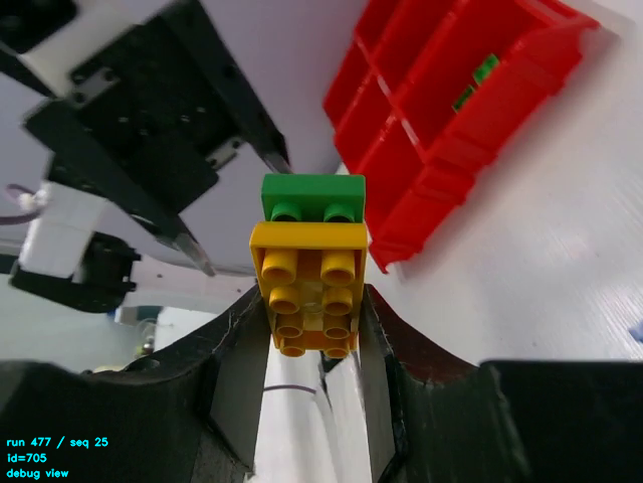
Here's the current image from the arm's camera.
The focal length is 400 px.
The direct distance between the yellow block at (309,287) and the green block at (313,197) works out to 1.1 in.
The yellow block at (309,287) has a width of 1.2 in.
